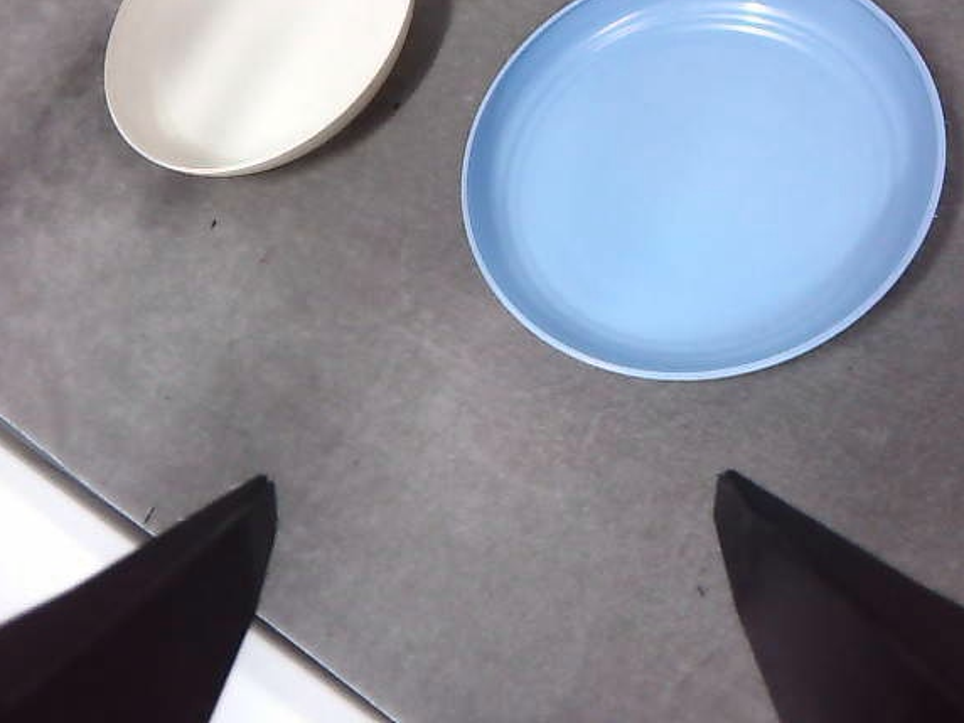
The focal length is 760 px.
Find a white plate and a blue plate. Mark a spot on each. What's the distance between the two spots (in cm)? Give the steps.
White plate: at (262, 41), depth ≈ 45.2 cm
Blue plate: at (706, 166), depth ≈ 34.5 cm
Gap across the image ≈ 25.3 cm
Depth gap = 45.2 − 34.5 = 10.7 cm
Distance = √(gap across the image² + depth gap²) = √(25.3² + 10.7²) = 27.5 cm
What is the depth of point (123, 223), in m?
0.449
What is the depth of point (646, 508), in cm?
31.2
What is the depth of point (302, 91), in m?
0.426
